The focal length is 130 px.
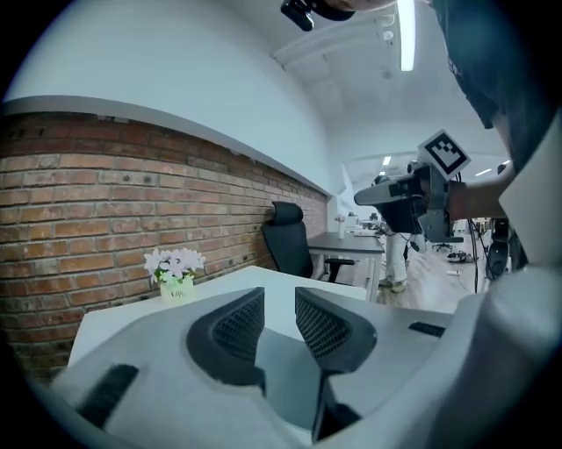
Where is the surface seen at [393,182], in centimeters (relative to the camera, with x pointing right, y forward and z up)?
(16.7, 15.5, 6.0)

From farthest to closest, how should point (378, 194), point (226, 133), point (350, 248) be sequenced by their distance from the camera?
point (350, 248) > point (226, 133) > point (378, 194)

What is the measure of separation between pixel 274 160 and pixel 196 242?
710 mm

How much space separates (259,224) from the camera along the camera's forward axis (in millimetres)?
922

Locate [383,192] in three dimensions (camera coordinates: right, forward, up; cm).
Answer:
(15.9, 17.1, 4.8)

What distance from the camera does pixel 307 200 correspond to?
1.677 m

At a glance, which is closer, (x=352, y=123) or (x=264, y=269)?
(x=264, y=269)

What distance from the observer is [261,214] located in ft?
3.086

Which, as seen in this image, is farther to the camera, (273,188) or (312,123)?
(312,123)

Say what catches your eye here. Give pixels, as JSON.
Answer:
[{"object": "dark slab", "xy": [285, 365]}]

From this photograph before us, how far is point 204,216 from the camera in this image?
59.3 cm

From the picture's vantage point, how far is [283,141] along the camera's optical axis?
3.162 ft

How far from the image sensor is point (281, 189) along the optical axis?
1169 millimetres

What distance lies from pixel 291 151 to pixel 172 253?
3.680 feet

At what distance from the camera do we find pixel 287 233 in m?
0.989

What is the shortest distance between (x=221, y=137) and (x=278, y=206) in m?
0.555

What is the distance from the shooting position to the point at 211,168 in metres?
0.618

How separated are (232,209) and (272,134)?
613mm
